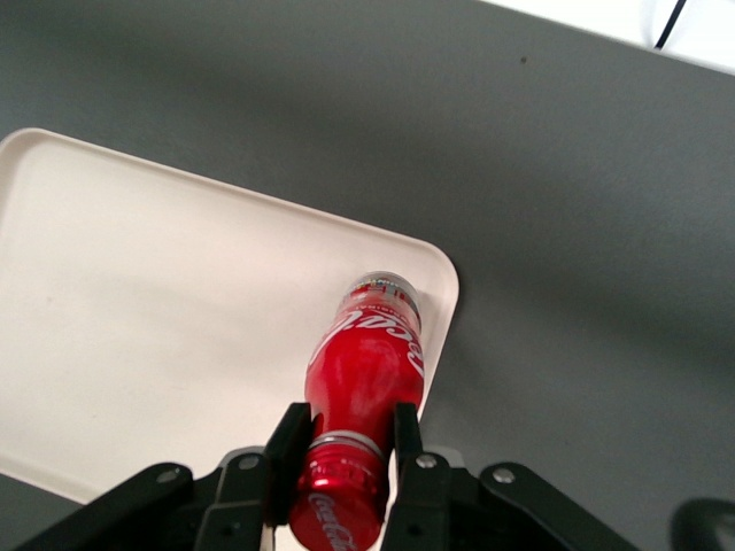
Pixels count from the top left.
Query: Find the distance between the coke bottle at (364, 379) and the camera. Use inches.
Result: 6.0 in
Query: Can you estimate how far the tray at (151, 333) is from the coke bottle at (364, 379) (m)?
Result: 0.253 m
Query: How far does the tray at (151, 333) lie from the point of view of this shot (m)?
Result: 0.341 m
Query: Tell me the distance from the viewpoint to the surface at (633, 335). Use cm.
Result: 31.5 cm
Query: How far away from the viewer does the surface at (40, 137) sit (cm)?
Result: 35.1 cm
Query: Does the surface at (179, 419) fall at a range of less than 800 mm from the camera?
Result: Yes
